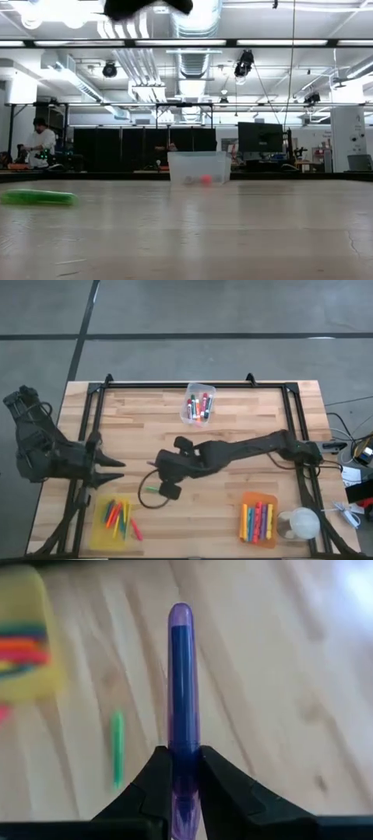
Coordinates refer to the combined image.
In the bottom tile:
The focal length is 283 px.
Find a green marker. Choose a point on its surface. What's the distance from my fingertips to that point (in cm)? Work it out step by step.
Where the fingertips would meet: at (189, 762), depth ≈ 10.9 cm
Green marker: at (117, 748), depth ≈ 31.4 cm
Forward = object depth − fingertip depth = 31.4 − 10.9 = 20.5 cm
Right of the fingertips ≈ -6.1 cm
Down from the fingertips ≈ 1.9 cm
Straight-line distance = √(forward² + right² + down²) = √(20.5² + (-6.1)² + 1.9²) = 21.5 cm
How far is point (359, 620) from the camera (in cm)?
37.4
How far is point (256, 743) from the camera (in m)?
0.322
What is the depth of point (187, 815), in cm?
9.7
